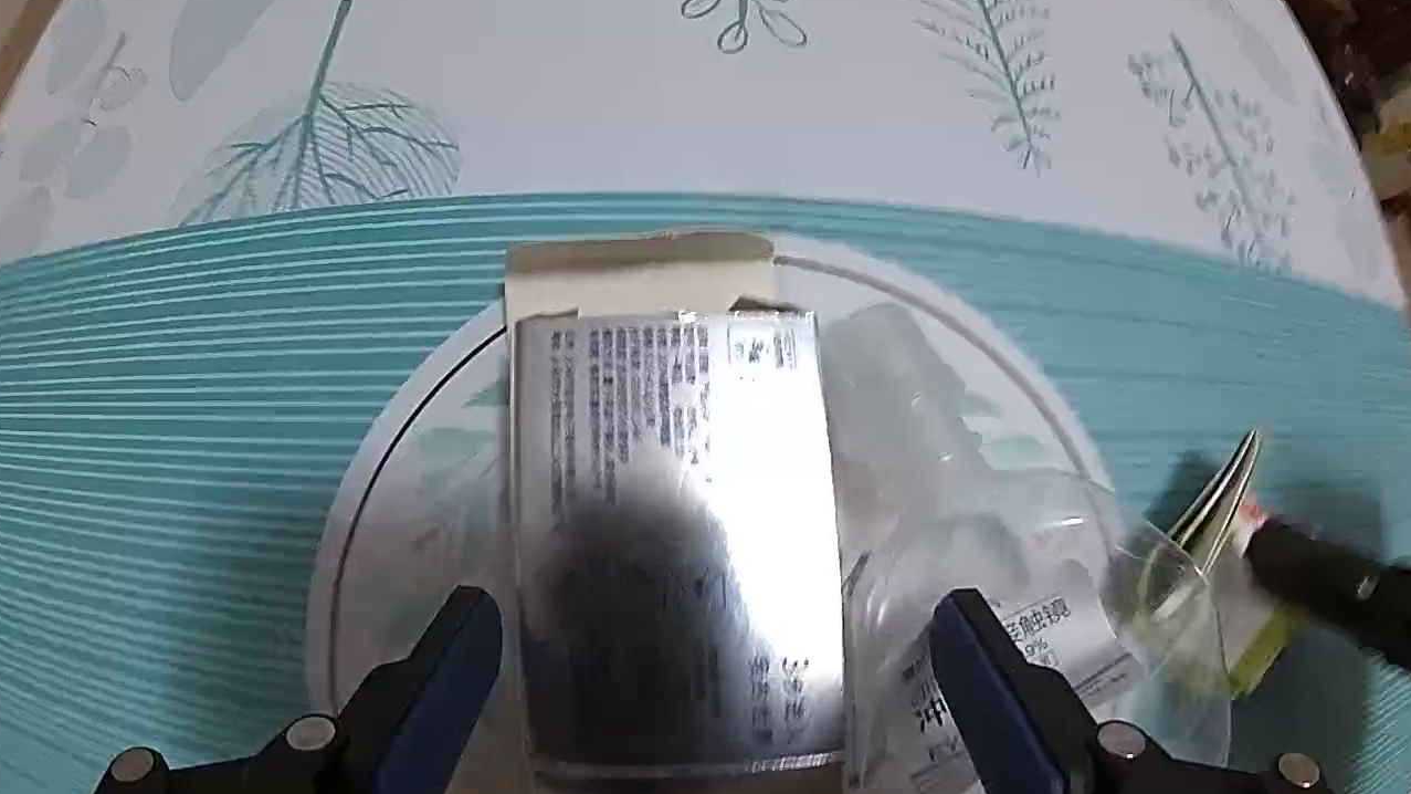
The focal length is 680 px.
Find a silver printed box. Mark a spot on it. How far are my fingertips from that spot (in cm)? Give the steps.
Where the fingertips would meet: at (704, 599), depth ≈ 13.1 cm
Silver printed box: at (681, 604), depth ≈ 11.8 cm
Forward = object depth − fingertip depth = 11.8 − 13.1 = -1.3 cm
Right of the fingertips ≈ -0.4 cm
Down from the fingertips ≈ -0.2 cm
Straight-line distance = √(forward² + right² + down²) = √((-1.3)² + (-0.4)² + (-0.2)²) = 1.4 cm
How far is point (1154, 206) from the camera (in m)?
0.17
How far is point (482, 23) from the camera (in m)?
0.17
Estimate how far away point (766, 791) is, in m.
0.11
